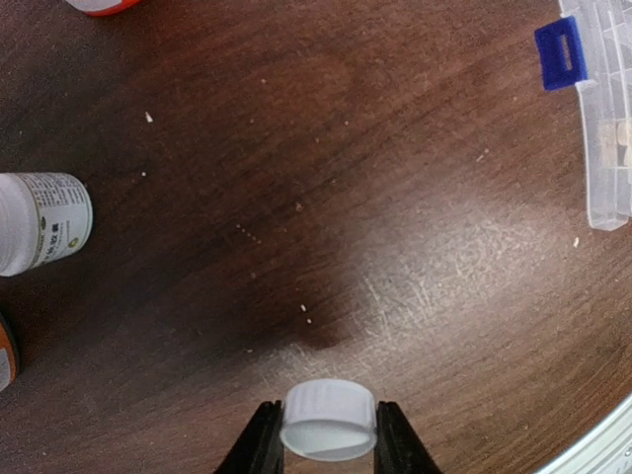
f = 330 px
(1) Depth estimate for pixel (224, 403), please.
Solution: 130 millimeters
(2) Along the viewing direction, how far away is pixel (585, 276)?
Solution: 134 millimeters
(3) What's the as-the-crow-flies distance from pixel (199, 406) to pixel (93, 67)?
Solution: 153 millimeters
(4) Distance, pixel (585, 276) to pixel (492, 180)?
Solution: 79 millimeters
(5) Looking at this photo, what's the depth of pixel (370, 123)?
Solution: 114 millimeters
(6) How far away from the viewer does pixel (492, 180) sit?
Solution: 121 millimeters
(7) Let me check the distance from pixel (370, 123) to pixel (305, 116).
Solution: 24 millimeters
